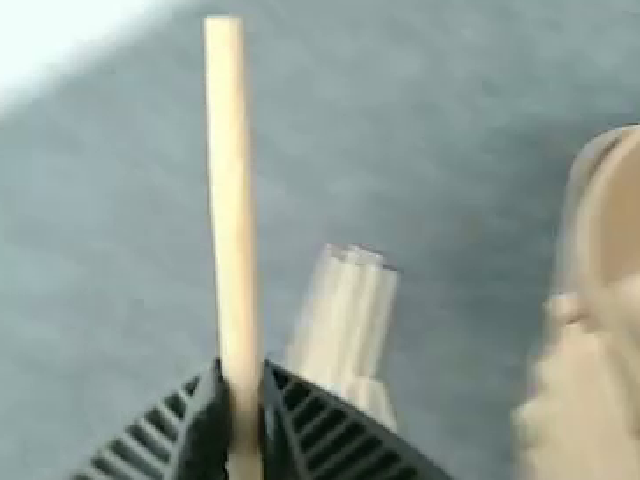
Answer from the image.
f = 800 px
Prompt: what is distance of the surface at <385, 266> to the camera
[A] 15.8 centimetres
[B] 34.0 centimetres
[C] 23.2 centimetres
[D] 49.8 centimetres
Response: B

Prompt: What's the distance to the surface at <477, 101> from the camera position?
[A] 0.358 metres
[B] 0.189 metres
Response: A

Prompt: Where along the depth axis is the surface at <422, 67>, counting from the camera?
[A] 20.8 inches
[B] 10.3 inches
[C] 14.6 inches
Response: C

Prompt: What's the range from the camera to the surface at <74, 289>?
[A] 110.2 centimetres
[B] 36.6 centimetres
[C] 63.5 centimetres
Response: B

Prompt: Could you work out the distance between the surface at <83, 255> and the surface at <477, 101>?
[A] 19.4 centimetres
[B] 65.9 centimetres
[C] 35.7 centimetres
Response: A

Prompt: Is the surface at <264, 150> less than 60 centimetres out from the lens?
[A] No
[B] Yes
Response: B

